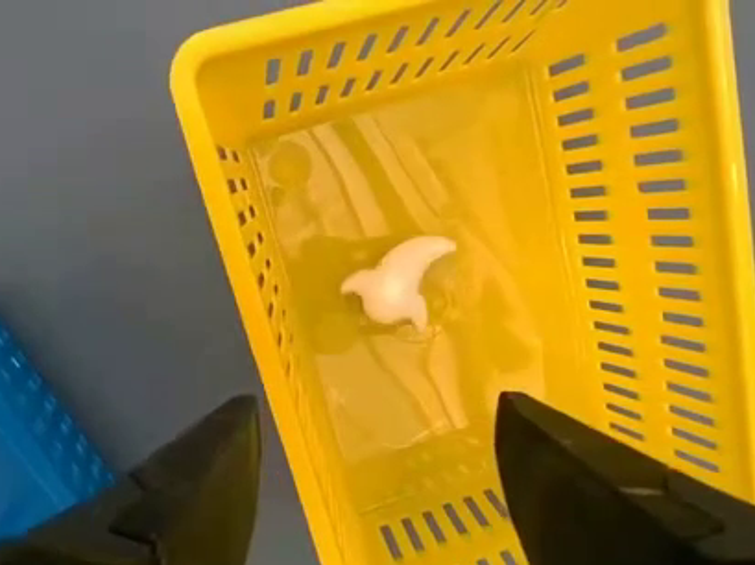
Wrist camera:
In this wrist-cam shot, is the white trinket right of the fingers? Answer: yep
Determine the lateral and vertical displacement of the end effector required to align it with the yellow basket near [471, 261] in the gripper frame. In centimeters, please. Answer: right: 3.6 centimetres and up: 1.1 centimetres
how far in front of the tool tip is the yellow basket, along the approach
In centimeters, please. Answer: 8.3 centimetres
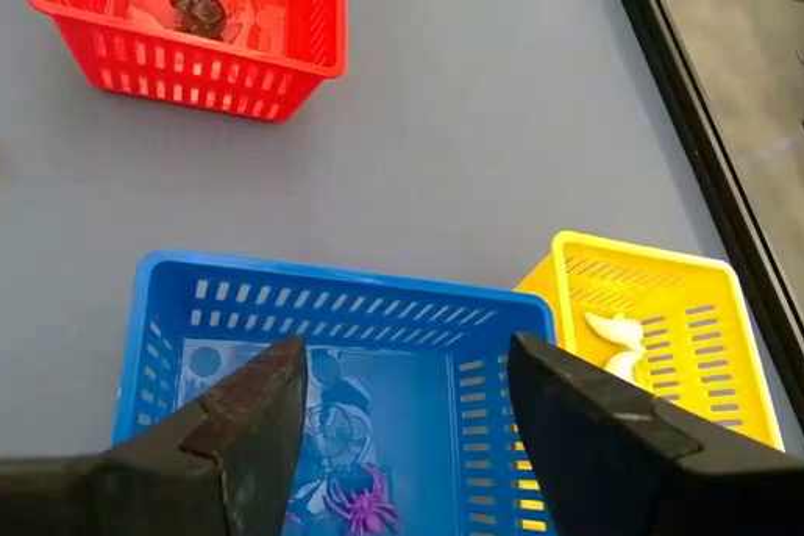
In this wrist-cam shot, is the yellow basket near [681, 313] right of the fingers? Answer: yep
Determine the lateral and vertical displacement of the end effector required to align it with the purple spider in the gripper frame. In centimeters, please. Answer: left: 0.9 centimetres and down: 10.0 centimetres
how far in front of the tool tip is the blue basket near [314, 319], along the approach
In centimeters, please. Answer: 8.5 centimetres
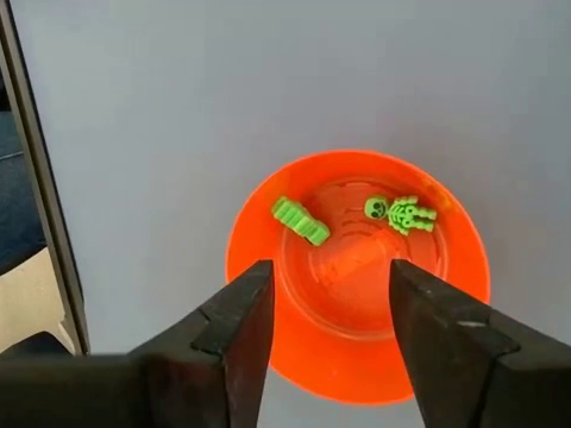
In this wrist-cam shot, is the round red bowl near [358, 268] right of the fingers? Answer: yep
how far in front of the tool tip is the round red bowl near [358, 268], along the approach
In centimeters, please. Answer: 9.2 centimetres
